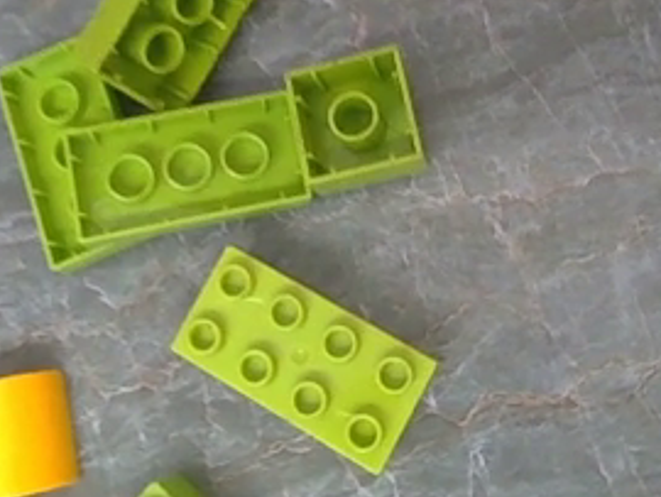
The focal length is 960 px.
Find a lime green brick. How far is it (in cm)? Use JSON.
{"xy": [339, 378], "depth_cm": 24.3}
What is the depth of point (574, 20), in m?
0.273
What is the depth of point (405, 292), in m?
0.264
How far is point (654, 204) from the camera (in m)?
0.258
